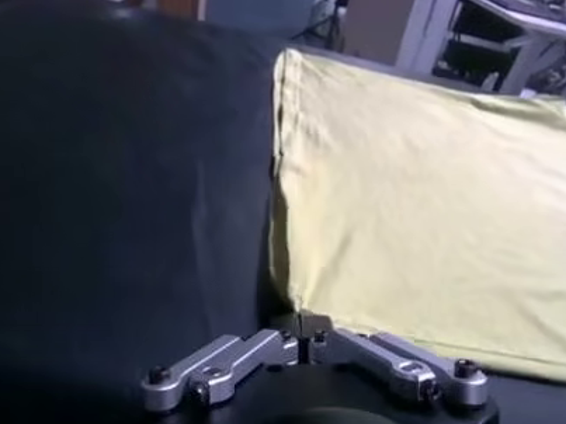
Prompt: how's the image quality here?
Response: it's a bit soft and grainy, with the left side quite dark.

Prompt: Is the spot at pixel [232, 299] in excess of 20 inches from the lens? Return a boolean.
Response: False

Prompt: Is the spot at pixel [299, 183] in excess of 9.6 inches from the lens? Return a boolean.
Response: True

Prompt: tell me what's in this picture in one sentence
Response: a robot gripper is at the edge of a pale yellow cloth lying on a dark surface, with some cluttered equipment in the background.

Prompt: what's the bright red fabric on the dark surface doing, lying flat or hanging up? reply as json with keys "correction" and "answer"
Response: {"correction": "the fabric is pale yellow, not bright red", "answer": "lying mostly flat"}

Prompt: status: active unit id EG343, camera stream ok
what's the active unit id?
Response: EG343

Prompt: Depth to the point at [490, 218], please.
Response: 14.6 inches.

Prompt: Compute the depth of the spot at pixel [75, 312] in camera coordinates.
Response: 8.6 inches.

